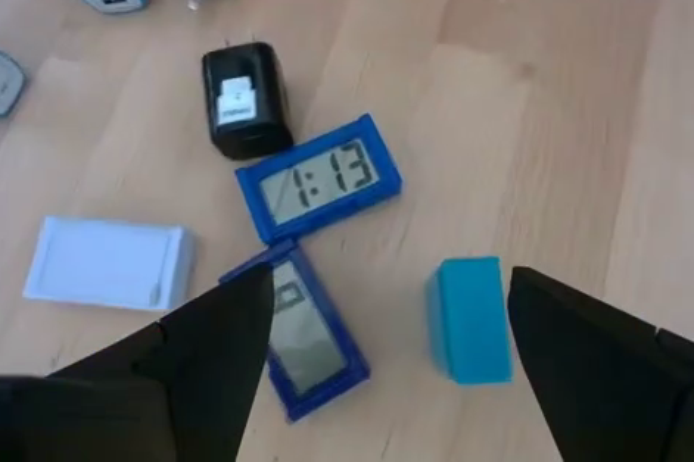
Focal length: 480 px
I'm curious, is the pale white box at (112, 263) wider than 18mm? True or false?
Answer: True
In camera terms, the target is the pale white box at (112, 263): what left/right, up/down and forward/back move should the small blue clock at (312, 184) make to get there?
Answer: 81mm to the left, then 32mm down, then 5mm back
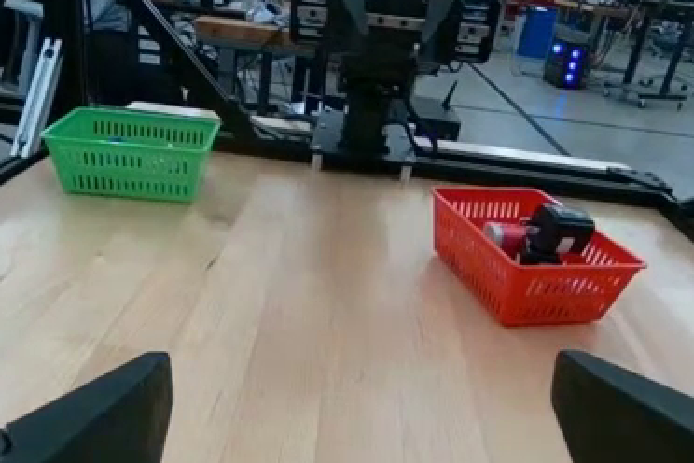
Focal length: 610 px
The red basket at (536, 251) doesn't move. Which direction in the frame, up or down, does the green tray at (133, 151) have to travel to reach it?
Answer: Down
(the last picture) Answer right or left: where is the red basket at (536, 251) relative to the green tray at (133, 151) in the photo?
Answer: Right
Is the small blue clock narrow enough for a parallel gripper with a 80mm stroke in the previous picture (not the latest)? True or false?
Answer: True
